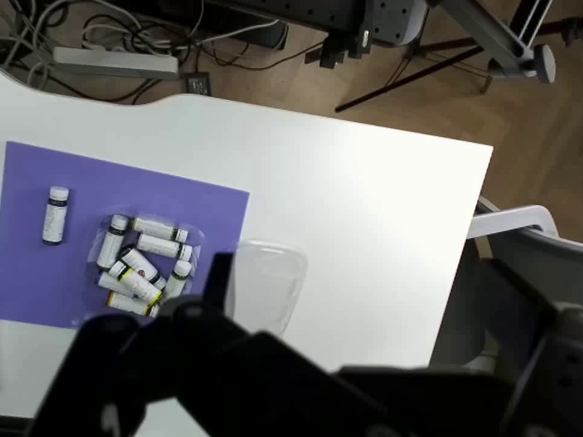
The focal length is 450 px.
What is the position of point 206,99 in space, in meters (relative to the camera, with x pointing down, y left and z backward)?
(-0.162, 0.115, -0.600)

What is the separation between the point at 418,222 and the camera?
72.1 cm

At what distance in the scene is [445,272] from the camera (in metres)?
0.759

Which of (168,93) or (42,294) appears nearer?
(42,294)

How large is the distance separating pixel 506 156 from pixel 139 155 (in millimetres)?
1485

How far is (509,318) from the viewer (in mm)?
139

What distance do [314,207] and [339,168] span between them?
0.069 meters

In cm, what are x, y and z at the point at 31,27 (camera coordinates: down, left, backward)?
(-49.3, 66.9, -112.4)

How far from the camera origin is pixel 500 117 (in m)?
1.639

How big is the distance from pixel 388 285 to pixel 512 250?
33.2 cm

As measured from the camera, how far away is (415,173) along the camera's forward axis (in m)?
0.696

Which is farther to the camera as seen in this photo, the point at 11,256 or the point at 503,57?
the point at 11,256

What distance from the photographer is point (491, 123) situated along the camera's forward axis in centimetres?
163.9

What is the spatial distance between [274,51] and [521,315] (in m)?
1.366

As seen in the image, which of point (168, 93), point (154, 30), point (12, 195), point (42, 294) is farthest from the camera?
point (168, 93)

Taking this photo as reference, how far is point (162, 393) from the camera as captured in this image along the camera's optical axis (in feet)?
0.374

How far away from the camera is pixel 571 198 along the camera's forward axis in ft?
5.887
